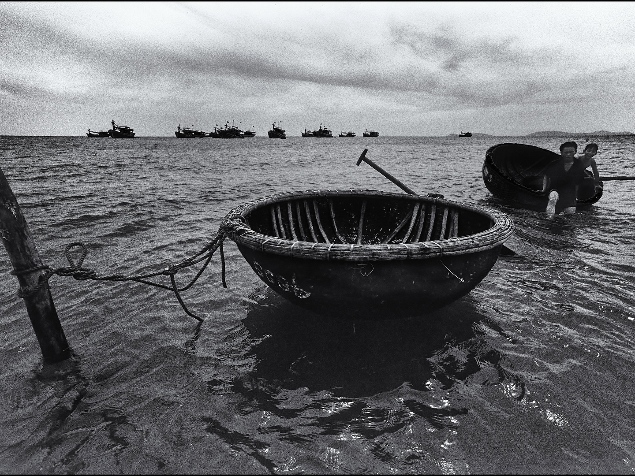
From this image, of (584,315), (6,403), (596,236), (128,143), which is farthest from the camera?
(128,143)

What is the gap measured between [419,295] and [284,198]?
267cm

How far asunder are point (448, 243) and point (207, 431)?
2.45 meters

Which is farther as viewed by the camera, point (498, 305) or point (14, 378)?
point (498, 305)

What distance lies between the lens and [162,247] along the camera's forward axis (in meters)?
6.40

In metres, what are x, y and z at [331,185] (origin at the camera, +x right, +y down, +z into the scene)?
(0.60, -2.22, 14.22)

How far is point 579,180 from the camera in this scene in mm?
8377

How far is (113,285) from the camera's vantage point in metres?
4.84

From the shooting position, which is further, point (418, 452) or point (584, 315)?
point (584, 315)

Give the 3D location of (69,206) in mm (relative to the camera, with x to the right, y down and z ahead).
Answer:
(-6820, -880, 9373)

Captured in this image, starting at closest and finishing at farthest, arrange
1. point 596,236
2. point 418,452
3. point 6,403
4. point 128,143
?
point 418,452 < point 6,403 < point 596,236 < point 128,143

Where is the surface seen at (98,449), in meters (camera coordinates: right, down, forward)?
(-1.53, 1.48, 2.38)

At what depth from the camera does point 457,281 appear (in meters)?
3.16

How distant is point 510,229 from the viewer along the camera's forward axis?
11.4ft

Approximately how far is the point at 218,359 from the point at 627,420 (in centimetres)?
342

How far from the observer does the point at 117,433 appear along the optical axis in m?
2.51

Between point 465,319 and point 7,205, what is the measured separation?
4.59 meters

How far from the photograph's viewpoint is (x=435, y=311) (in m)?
3.90

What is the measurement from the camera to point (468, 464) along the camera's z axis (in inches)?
87.0

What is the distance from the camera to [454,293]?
3.27m

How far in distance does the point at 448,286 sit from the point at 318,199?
109 inches

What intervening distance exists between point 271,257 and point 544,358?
2808 mm

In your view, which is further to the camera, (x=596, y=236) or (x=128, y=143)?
(x=128, y=143)
